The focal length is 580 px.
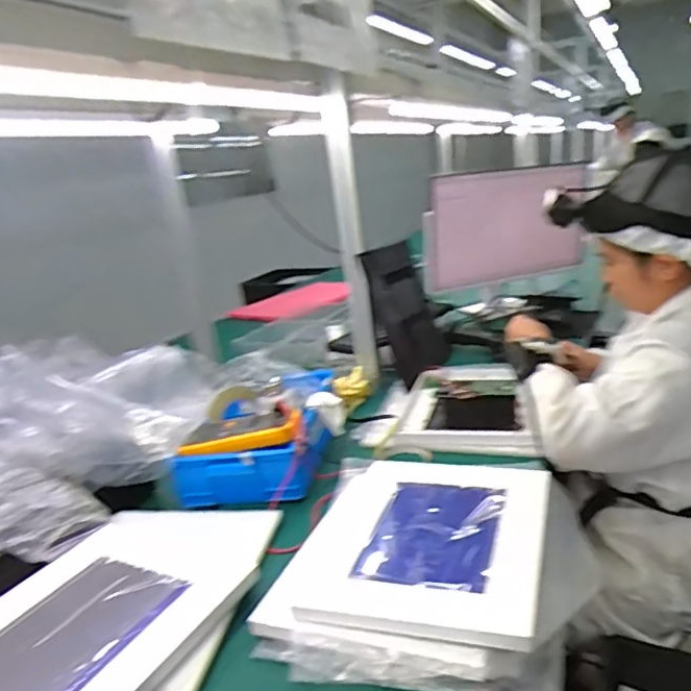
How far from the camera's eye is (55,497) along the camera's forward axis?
2.616ft

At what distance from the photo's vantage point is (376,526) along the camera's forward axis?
69.2 cm

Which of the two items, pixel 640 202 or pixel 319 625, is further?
pixel 640 202

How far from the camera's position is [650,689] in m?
0.848

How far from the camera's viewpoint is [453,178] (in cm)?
147.3

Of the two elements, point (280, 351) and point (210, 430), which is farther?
point (280, 351)

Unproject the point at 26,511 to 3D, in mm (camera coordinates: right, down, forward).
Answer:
(-402, 215, 770)

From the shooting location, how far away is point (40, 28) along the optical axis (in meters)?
0.599

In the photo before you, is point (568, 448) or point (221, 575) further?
point (568, 448)

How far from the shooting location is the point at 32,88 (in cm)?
64.9

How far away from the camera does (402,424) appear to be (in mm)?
1023

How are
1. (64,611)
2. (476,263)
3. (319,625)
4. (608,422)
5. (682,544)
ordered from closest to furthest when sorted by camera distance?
1. (319,625)
2. (64,611)
3. (608,422)
4. (682,544)
5. (476,263)

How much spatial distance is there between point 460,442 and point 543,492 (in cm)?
24.5

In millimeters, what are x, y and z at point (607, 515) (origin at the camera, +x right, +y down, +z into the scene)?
(442, 287, 919)

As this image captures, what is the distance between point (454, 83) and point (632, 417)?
154.8cm

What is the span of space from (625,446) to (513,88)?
1.816m

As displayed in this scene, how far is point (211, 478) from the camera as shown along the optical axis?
0.874 m

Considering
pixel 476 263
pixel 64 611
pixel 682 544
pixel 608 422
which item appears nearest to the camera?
pixel 64 611

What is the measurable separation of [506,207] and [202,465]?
41.46 inches

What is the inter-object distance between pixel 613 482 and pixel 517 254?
2.928 feet

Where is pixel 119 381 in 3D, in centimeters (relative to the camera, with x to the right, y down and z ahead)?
(-41.6, 7.5, 113.6)

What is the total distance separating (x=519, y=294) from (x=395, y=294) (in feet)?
2.122

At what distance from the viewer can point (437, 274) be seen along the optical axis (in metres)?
1.556
